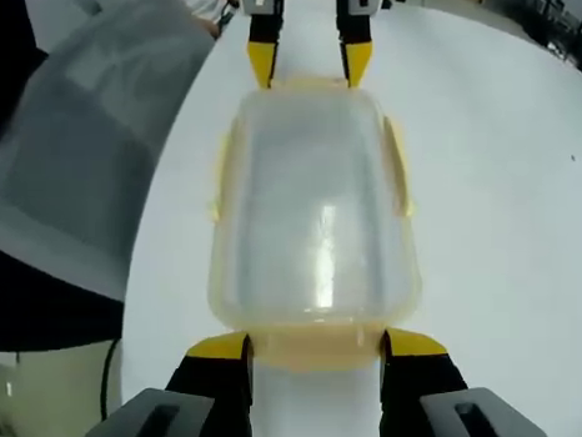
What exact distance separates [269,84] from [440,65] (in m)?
0.314

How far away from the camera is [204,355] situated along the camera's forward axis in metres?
0.085

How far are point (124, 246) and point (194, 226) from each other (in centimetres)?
8.9

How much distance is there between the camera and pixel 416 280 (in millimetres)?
193

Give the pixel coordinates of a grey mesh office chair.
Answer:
(85, 136)

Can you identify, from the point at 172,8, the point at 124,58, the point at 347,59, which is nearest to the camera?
the point at 347,59

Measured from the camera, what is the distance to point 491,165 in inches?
9.22

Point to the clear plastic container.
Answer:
(312, 211)

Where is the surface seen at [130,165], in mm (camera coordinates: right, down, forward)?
(-190, -59, 265)

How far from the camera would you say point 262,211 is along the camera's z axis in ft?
0.659

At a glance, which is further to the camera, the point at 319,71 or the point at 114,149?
the point at 319,71

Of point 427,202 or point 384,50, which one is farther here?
point 384,50

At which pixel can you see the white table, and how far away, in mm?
(535, 211), 205 mm

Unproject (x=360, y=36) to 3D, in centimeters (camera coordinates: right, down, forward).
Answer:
(4.8, -13.2, 15.4)

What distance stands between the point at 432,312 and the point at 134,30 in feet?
1.539

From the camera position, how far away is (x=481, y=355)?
0.159 meters

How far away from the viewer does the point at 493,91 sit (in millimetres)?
292

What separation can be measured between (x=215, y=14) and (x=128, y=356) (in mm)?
951

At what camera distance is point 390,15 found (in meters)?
0.408

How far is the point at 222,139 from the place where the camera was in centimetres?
27.5
